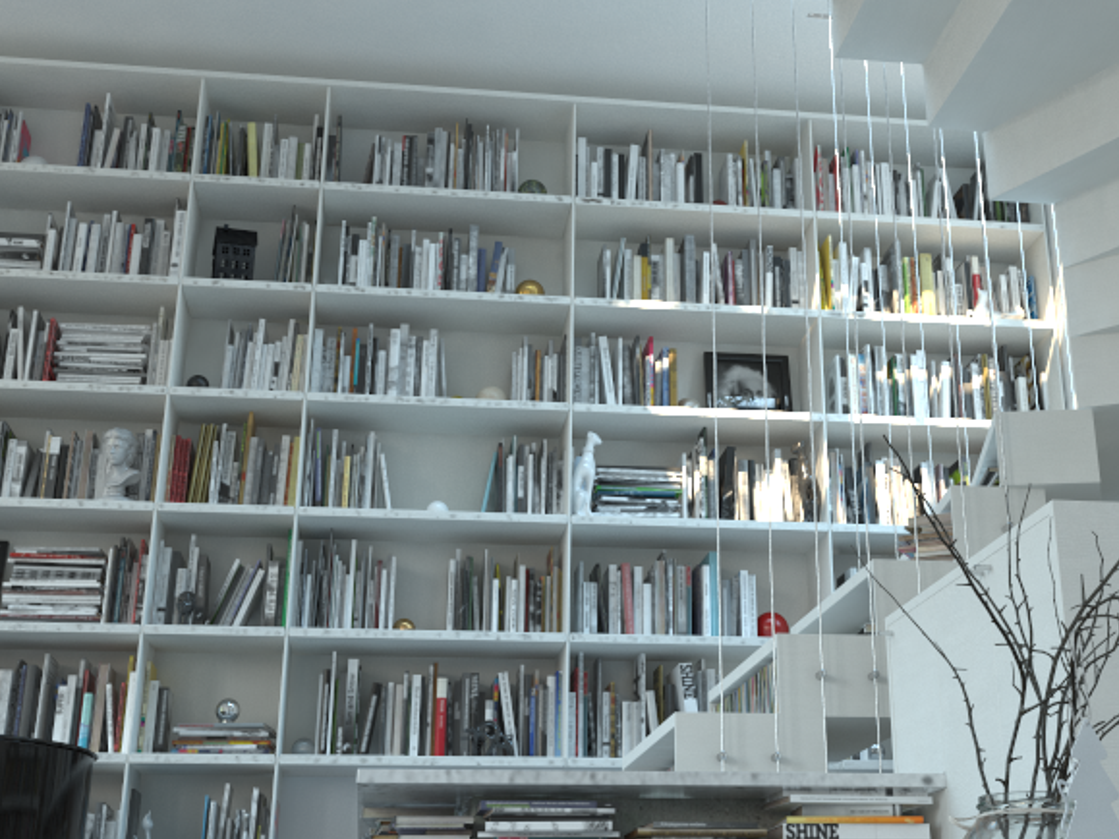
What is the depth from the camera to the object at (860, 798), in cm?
334.7
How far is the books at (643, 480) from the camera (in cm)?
565.8
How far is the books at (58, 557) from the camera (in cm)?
526.7
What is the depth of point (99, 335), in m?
5.561
